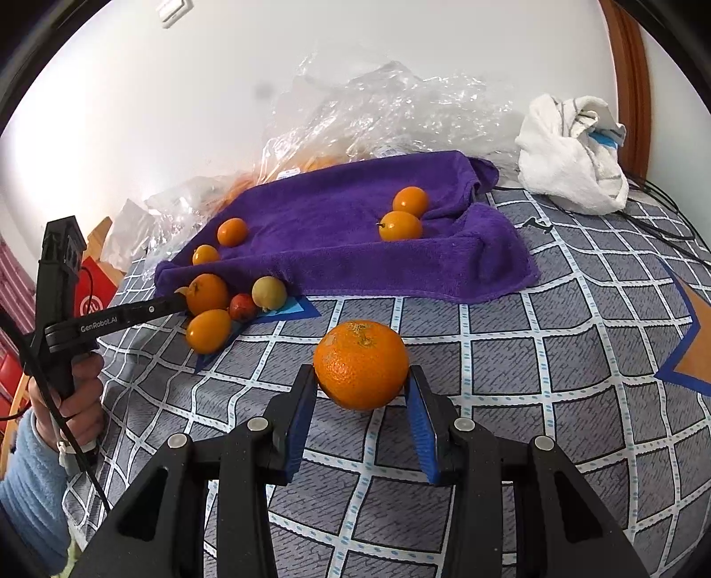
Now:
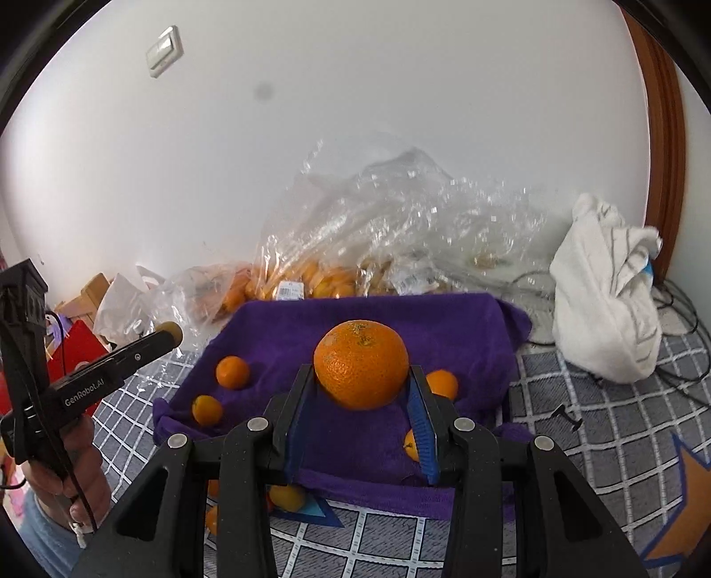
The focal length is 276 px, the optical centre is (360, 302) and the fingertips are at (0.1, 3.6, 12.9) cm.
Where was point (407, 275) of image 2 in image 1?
[387, 149]
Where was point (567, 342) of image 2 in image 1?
[530, 175]
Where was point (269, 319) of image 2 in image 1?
[266, 197]
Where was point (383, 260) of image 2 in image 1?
[368, 148]
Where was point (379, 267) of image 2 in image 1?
[364, 152]
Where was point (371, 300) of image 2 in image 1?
[356, 164]
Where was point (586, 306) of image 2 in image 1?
[542, 146]
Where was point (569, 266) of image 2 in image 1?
[528, 129]
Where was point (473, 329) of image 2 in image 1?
[445, 175]
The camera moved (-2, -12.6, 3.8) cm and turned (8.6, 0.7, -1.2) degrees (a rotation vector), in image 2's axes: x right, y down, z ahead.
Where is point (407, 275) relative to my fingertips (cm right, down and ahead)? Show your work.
In image 1: (387, 149)
Lens distortion: too large to triangulate
Depth ≈ 32.8 cm
Right of the camera = (x − centre x) × depth / focal length = (407 − 360) × 32.8 / 276 = 5.6 cm
Down from the camera = (y − centre y) × depth / focal length = (275 − 302) × 32.8 / 276 = -3.2 cm
Offset = (right, down, depth) − fingertips = (5.6, -3.2, 32.8) − (0.1, 3.6, 12.9) = (5.5, -6.8, 19.9) cm
Between the fingers? no
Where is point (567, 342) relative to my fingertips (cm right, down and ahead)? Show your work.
In image 1: (530, 175)
Lens distortion: too large to triangulate
Depth ≈ 19.8 cm
Right of the camera ≈ 18.9 cm
Down from the camera ≈ 3.7 cm
Offset = (right, down, depth) − fingertips = (18.9, 3.7, 19.8) − (0.1, 3.6, 12.9) = (18.8, 0.1, 6.9) cm
Between the fingers? no
